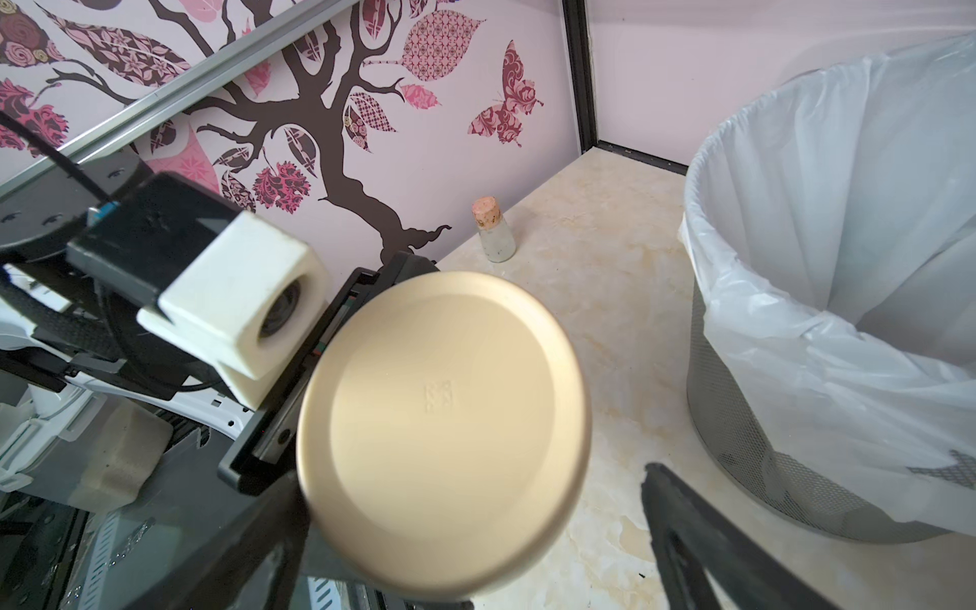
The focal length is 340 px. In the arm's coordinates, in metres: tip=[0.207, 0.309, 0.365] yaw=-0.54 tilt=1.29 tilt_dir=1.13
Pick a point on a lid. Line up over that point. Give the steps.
Lid: pixel (443, 427)
Going straight down, the gripper lands at: (478, 488)
Error right in the image ≈ -0.004 m
Error up in the image ≈ 0.008 m
Image right, in the arm's axes = (cos(yaw), sin(yaw)) = (cos(-0.54), sin(-0.54)) = (0.858, -0.514)
Image up, in the arm's axes = (-sin(yaw), cos(yaw)) = (0.514, 0.858)
Move = error right × image right + error up × image up = -0.004 × (0.858, -0.514) + 0.008 × (0.514, 0.858) = (0.001, 0.009) m
Goal = tip + move = (0.207, 0.309) + (0.001, 0.009) = (0.208, 0.318) m
Distance to move = √(0.001² + 0.009²) = 0.009 m
Lined up before the move (within 0.02 m)? 0.009 < 0.02, so yes
